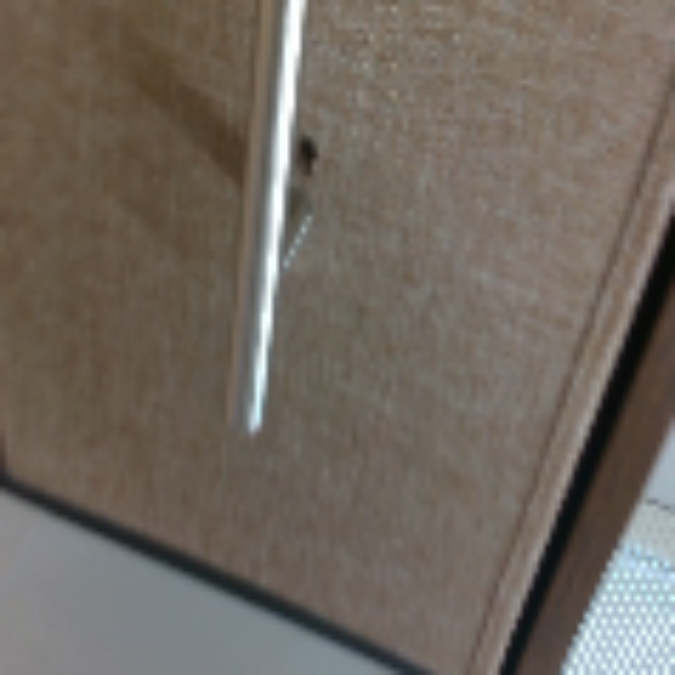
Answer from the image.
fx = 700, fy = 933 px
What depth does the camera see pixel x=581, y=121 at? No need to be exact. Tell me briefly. Pixel x=581, y=121 has a depth from the camera of 18 centimeters.
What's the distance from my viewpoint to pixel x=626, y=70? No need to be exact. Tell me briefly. The camera is separated from pixel x=626, y=70 by 18 centimeters.
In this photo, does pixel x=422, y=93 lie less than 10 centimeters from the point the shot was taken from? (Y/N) N
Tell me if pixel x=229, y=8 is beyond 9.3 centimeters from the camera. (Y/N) Y
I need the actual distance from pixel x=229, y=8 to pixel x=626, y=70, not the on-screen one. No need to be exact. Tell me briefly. Going straight from pixel x=229, y=8 to pixel x=626, y=70 covers 11 centimeters.
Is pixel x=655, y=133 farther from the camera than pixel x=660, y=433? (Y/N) N
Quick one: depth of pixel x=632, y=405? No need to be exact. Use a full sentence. The estimated depth of pixel x=632, y=405 from the camera is 22 centimeters.
